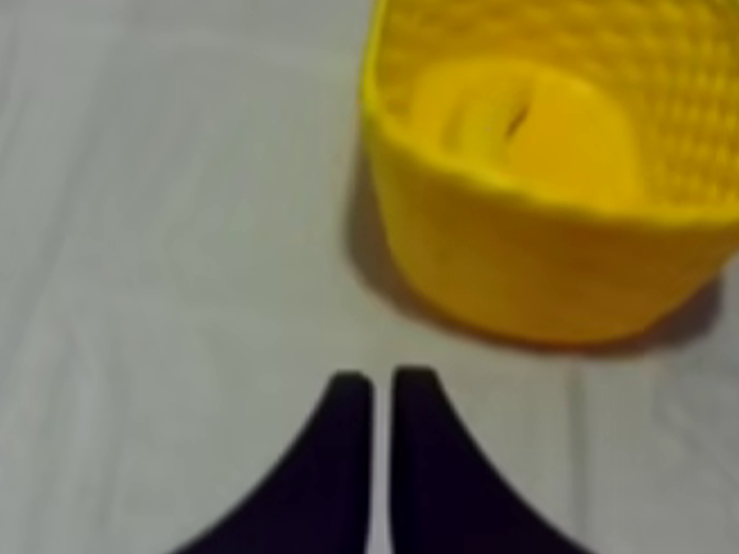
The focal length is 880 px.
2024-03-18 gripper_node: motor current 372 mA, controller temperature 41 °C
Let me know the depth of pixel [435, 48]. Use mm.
Approx. 461 millimeters

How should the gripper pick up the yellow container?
Pinch its rim gently with one finger inside and one outside, then lift it slowly.

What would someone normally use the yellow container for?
Holding or storing small items

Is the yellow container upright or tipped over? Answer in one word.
Upright

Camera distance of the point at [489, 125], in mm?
Approx. 445 millimeters

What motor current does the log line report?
372 mA

